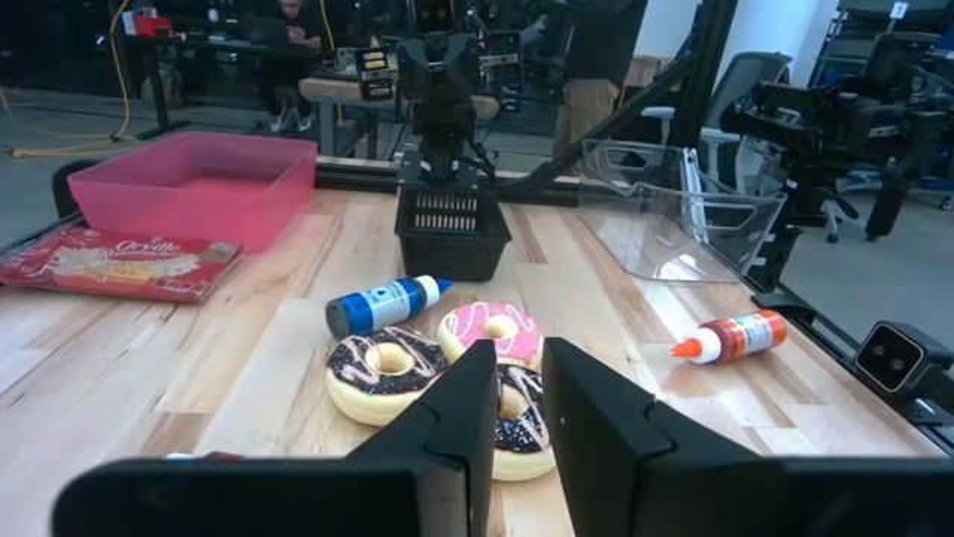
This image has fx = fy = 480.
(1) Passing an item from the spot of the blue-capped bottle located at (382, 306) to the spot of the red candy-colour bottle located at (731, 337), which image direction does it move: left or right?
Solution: right
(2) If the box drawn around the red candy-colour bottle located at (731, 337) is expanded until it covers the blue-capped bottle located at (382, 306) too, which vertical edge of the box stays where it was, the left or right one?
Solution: right
